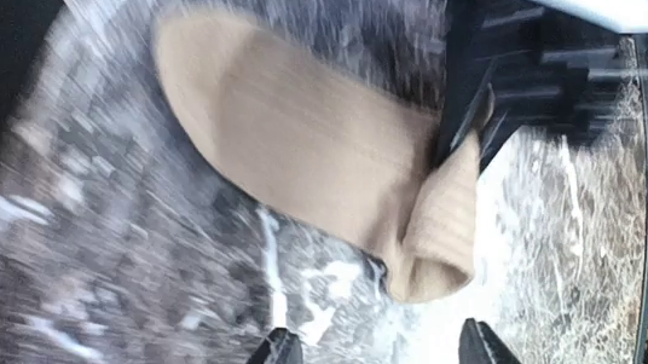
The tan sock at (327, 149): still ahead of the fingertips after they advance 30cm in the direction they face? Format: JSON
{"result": false}
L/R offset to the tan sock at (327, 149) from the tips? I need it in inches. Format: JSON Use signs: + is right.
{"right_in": -1.0}
